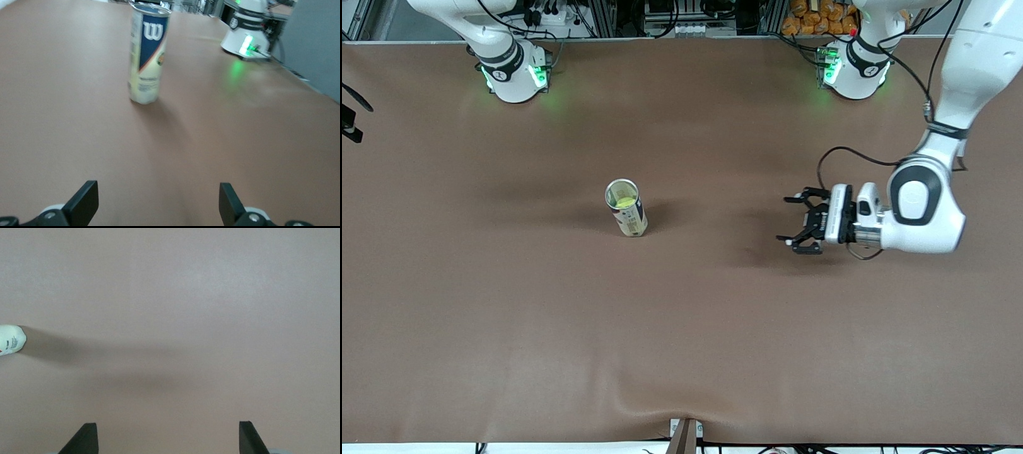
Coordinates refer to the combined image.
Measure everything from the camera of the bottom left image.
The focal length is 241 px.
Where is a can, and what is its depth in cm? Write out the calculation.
Location: (2, 341)
Edge pixels: (4, 324), (6, 354)
Apparent size = sqrt((6 - 4)^2 + (354 - 324)^2) = 30 px
Physical size: about 7.1 cm
Depth = focal length * physical size / apparent size = 241 * 7.1 / 30 = 57.0 cm
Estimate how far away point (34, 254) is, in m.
0.590
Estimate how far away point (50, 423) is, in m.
0.643
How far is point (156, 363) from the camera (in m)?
0.619
